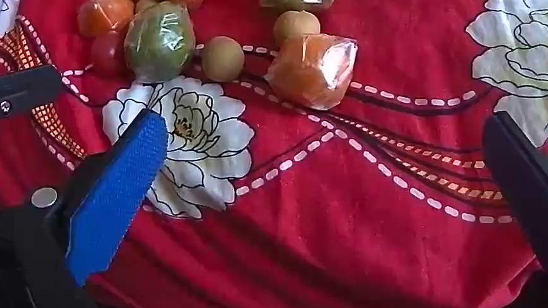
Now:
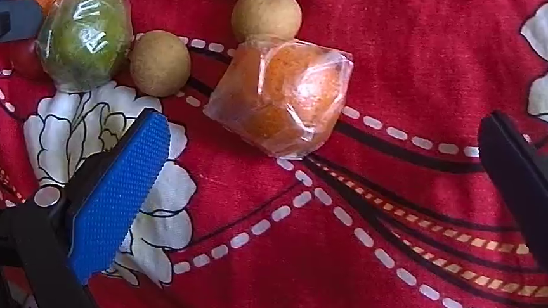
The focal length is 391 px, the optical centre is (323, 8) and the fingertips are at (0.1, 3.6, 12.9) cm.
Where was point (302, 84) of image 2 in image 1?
[327, 57]
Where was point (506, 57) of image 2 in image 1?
[456, 46]
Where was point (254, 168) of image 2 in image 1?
[293, 119]
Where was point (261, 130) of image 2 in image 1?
[302, 84]
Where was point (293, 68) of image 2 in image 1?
[321, 47]
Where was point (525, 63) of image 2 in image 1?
[469, 48]
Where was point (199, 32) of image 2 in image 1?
[248, 40]
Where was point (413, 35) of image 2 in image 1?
[395, 37]
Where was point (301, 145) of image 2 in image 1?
[327, 95]
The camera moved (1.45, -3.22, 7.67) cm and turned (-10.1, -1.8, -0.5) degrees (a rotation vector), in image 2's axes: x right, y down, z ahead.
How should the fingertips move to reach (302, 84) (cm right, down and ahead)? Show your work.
In image 1: (327, 57)
Lens distortion: small
Corrected for the turn = (327, 57) rotated by (10.1, 1.8, 0.5) degrees = (339, -12)
Disparity in y = -12 − 84 = -96 px
Pixels from centre = -12 − 8 = -20 px
Depth = (focal length × move down − pixels from centre × move ahead) ÷ disparity = (391 × (-3.22) − (-20) × 7.67) ÷ (-96) = (-1259.02 − (-153.4)) ÷ (-96) = -1105.62 ÷ (-96) = 11.5 cm
Right of the camera = (x − centre x) × depth ÷ focal length = (302 − 323) × 11.5 ÷ 391 = -0.6 cm
Down from the camera = (y − centre y) × depth ÷ focal length = (84 − 8) × 11.5 ÷ 391 = 2.2 cm
From the fingertips = (right, down, depth) − fingertips = (-0.6, 2.2, 11.5) − (0.1, 3.6, 12.9) = (-0.7, -1.4, -1.4) cm
Between the fingers? maybe
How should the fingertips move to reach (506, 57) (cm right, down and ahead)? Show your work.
In image 1: (456, 46)
Lens distortion: large, but it mostly cancels out here
Corrected for the turn = (456, 46) rotated by (10.1, 1.8, 0.5) degrees = (470, -22)
Disparity in y = -22 − 57 = -79 px
Pixels from centre = -22 − 8 = -30 px
Depth = (focal length × move down − pixels from centre × move ahead) ÷ disparity = (391 × (-3.22) − (-30) × 7.67) ÷ (-79) = (-1259.02 − (-230.1)) ÷ (-79) = -1028.92 ÷ (-79) = 13.0 cm
Right of the camera ≈ 6.7 cm
Down from the camera ≈ 1.8 cm
From the fingertips = (right, down, depth) − fingertips = (6.7, 1.8, 13.0) − (0.1, 3.6, 12.9) = (6.6, -1.8, 0.1) cm
Between the fingers? no
